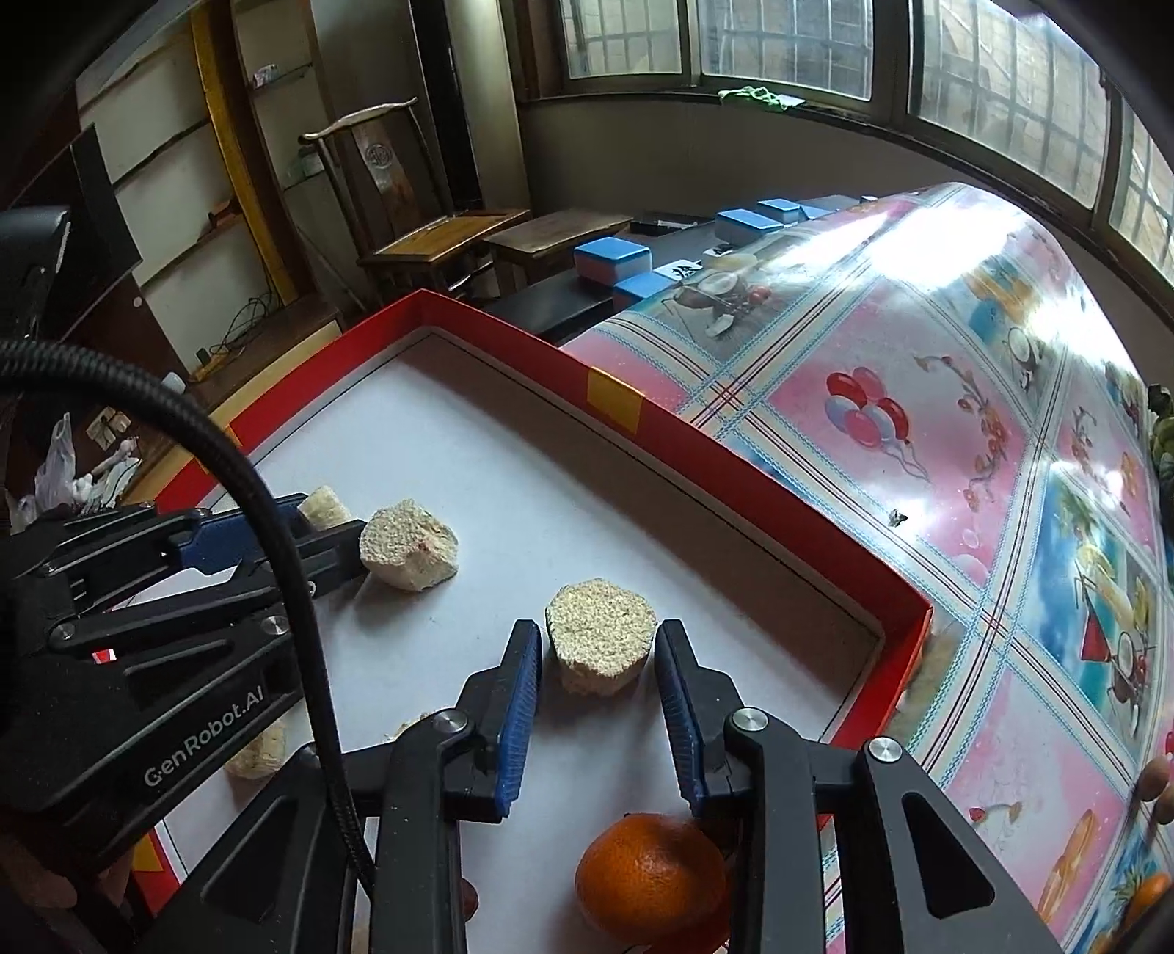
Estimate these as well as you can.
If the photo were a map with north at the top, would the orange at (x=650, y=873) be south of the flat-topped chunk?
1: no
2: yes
2: yes
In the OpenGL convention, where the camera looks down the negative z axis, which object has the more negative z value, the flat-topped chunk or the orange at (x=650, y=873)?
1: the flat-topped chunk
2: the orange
1: the flat-topped chunk
